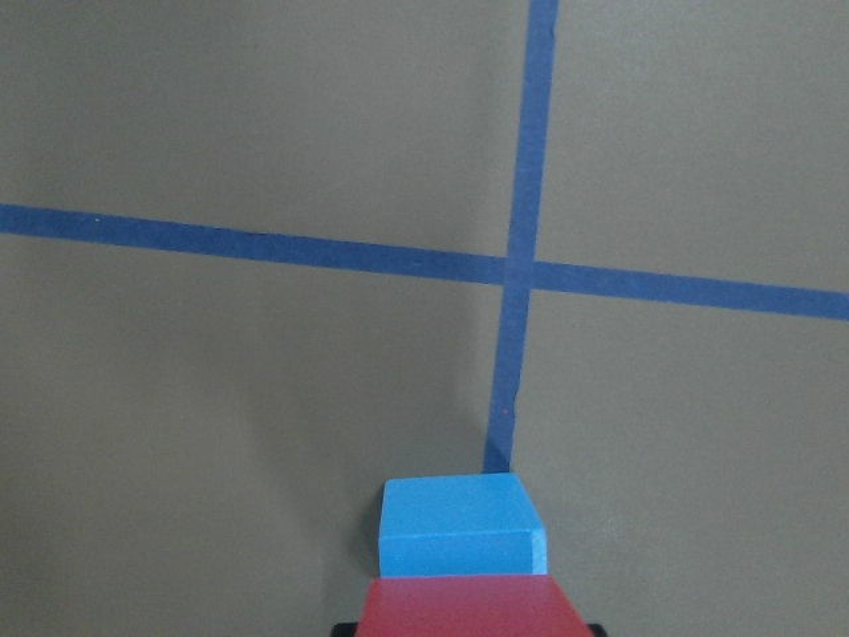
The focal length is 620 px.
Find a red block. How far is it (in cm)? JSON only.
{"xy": [482, 604], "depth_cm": 14.9}
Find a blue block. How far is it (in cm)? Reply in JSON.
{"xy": [453, 524], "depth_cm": 17.9}
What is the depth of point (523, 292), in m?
0.219
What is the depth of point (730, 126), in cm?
21.7
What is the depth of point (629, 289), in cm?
22.1
